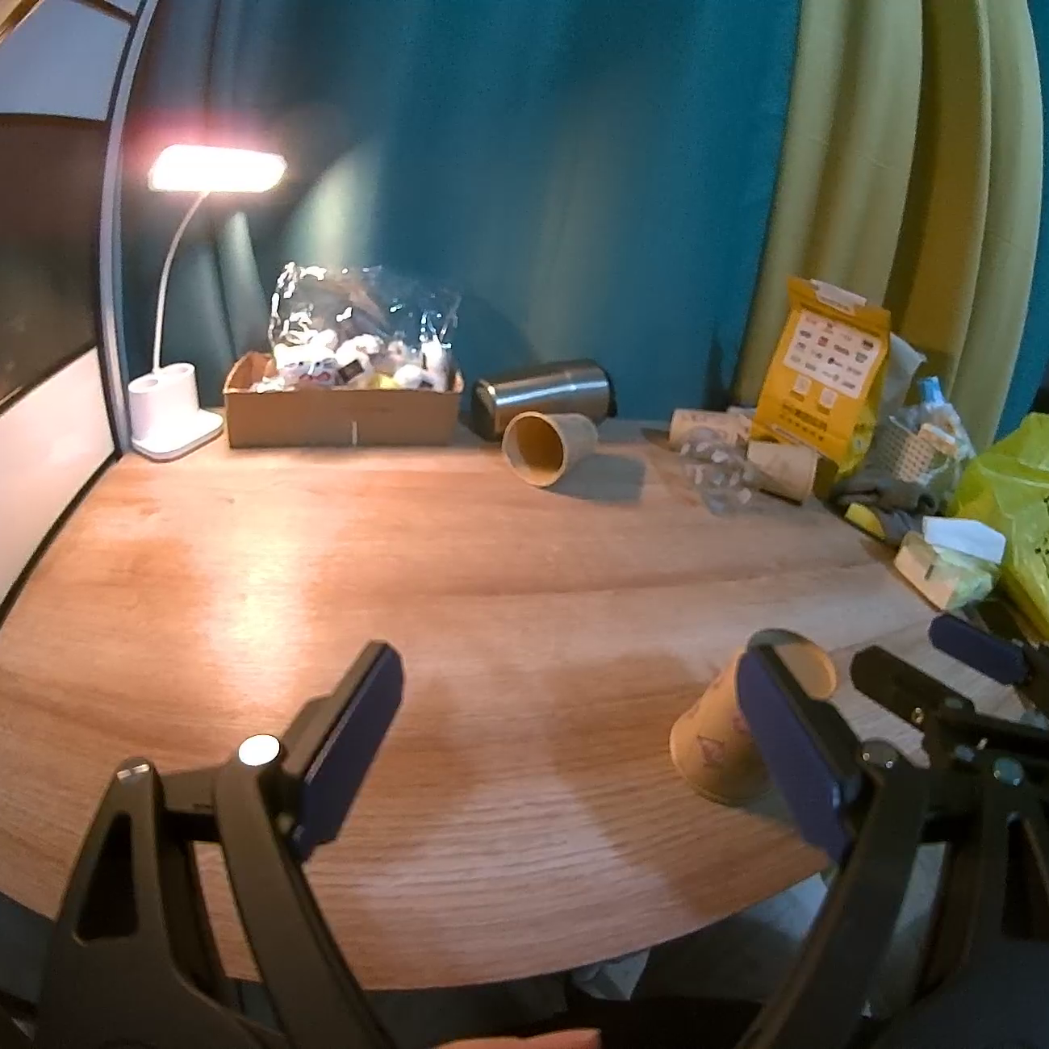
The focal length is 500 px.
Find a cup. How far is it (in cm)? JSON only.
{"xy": [543, 445], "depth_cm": 50.2}
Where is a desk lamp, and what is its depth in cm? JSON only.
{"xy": [171, 424], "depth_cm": 39.9}
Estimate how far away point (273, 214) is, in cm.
38.3
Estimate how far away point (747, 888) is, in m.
0.18
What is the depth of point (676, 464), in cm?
58.3
